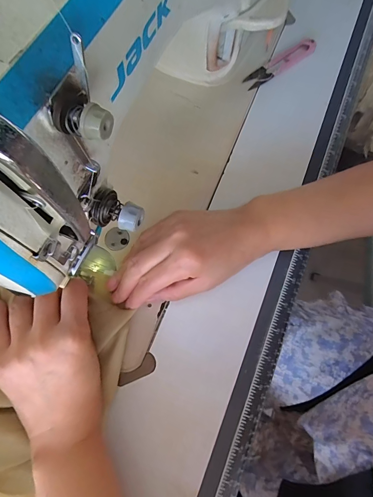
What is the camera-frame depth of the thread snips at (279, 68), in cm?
39.8
